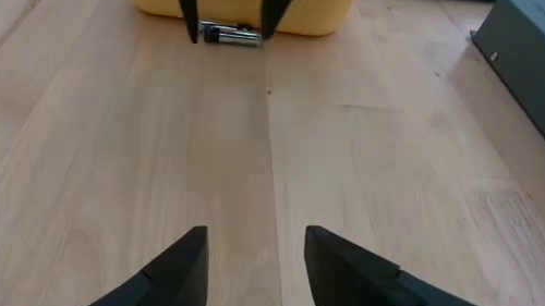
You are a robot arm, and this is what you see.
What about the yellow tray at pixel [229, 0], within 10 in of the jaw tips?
Yes.
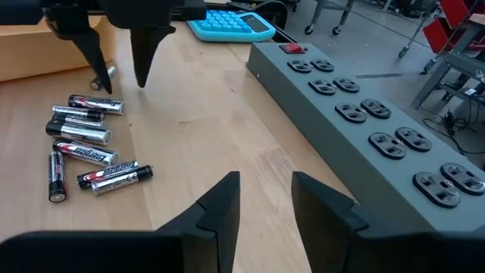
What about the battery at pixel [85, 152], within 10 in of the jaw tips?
Yes.
